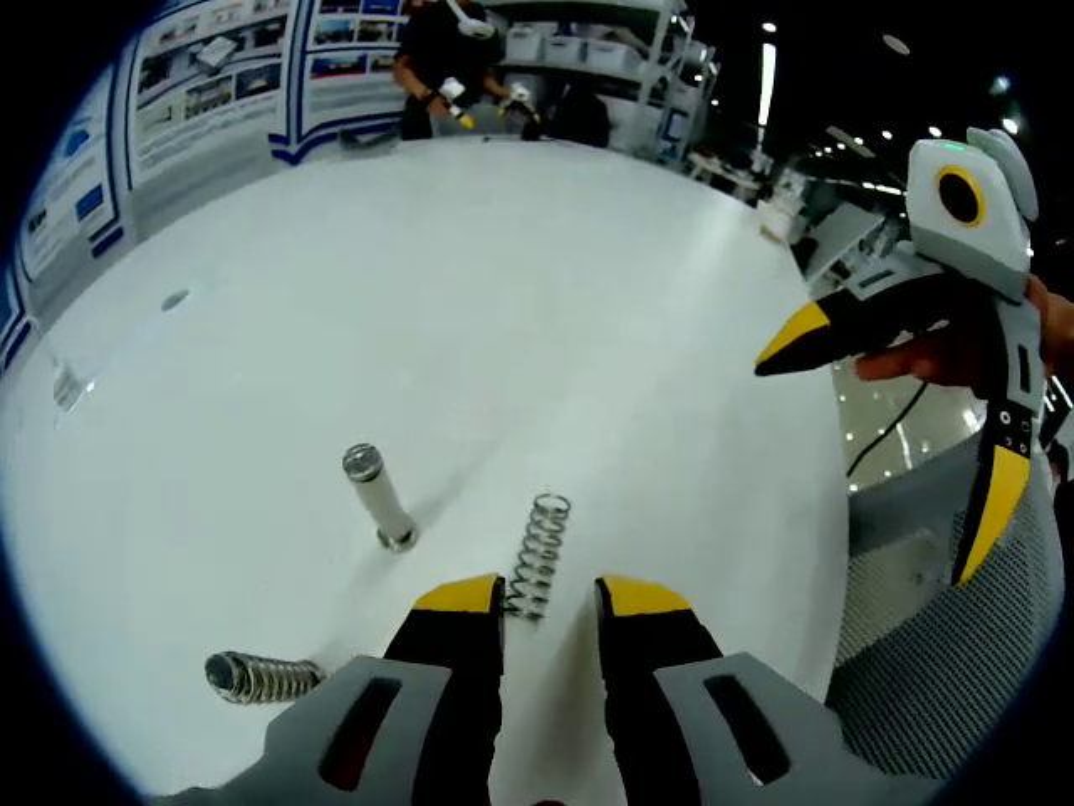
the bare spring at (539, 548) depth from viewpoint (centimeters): 13.5
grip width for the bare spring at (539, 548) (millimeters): 16
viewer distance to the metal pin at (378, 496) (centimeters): 9.4
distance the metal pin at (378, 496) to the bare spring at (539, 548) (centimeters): 6.9
